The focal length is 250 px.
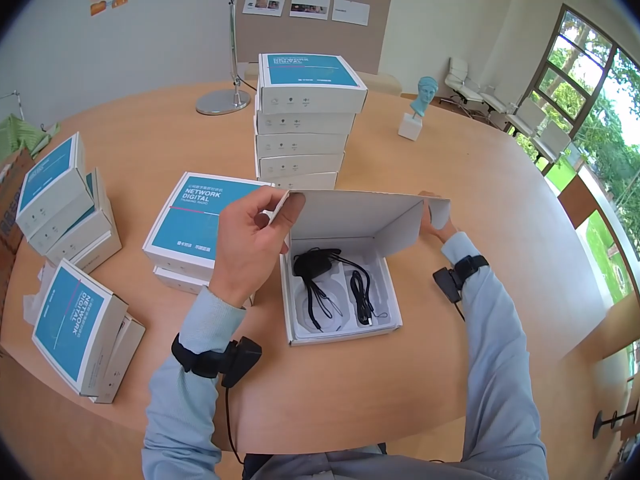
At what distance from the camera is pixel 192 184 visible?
14.97 inches

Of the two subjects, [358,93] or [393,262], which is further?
[393,262]

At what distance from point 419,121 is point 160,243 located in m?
0.806

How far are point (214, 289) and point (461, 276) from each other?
0.388 m

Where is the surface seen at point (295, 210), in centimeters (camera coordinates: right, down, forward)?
(-2.5, -2.9, 24.6)

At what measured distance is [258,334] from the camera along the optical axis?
0.365 metres

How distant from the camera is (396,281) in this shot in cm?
44.5

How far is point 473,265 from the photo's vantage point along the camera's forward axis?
0.359 metres

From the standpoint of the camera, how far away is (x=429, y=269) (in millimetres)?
470

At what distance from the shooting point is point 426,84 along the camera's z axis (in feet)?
1.909

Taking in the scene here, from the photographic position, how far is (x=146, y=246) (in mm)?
303

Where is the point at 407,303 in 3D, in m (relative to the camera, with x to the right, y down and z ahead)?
(0.158, 0.115, 0.417)

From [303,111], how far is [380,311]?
36.1cm

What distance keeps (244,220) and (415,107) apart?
0.716 metres

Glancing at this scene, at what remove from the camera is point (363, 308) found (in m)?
0.401

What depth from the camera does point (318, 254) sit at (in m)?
0.444

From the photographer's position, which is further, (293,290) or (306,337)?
(293,290)

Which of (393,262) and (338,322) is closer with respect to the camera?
(338,322)

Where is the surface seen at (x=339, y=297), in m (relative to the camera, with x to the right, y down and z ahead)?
(0.032, 0.096, 0.404)

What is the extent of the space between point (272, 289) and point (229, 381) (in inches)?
6.88

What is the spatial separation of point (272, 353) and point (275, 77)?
1.466 ft
